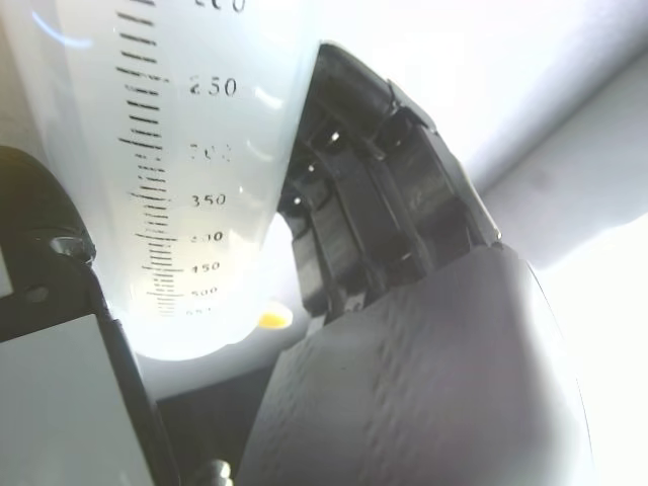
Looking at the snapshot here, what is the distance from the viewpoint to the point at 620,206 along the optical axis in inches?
9.66

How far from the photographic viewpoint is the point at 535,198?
0.29m

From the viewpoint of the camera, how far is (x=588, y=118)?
0.26 m

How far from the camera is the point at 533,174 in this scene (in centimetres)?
28.9

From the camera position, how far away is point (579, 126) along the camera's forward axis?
262 millimetres

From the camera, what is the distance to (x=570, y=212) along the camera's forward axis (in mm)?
269
